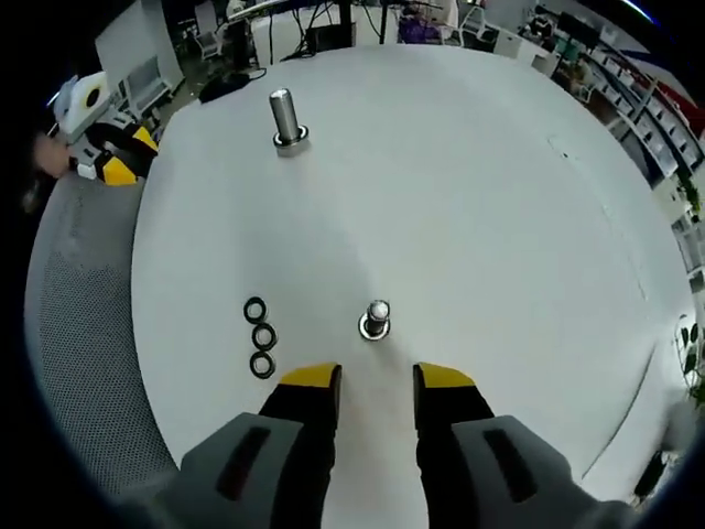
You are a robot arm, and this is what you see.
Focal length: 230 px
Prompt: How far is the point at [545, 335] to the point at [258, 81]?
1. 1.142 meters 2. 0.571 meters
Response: 2.

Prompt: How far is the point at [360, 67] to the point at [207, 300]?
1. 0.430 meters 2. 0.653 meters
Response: 1.

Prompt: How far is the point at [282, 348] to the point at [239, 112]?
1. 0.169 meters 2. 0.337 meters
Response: 2.

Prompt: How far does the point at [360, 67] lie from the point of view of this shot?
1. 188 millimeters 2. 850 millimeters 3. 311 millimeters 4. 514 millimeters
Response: 3.

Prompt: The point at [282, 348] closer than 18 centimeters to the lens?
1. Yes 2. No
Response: 1.

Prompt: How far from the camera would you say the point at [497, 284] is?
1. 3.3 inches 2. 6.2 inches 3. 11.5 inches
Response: 2.

